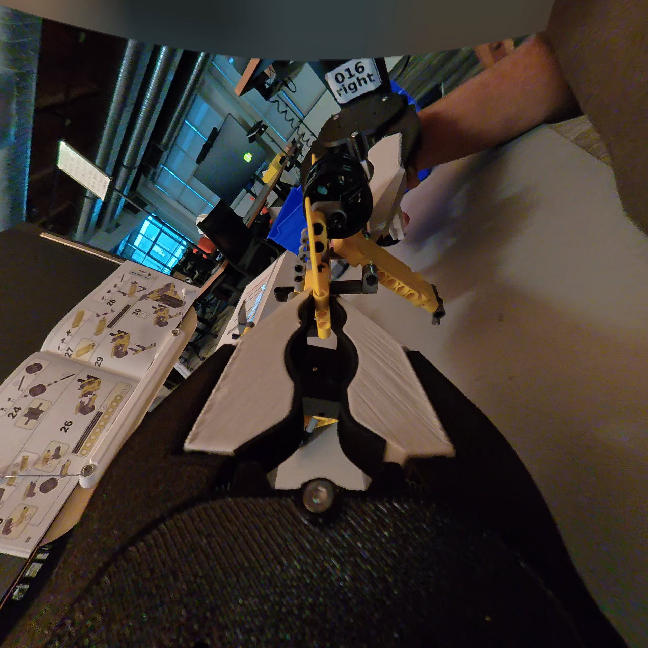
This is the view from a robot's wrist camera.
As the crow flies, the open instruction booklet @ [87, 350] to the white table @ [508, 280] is 19.2 inches.
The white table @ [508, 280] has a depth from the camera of 8.4 inches.
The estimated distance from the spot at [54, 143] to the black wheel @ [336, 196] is 227.4 inches.
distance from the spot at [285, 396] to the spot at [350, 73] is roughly 10.3 inches
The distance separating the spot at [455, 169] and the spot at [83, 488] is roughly 23.1 inches.
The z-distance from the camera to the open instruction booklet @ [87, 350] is 14.3 inches.
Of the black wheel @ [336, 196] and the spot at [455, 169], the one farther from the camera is the spot at [455, 169].
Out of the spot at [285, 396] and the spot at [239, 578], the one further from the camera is the spot at [285, 396].
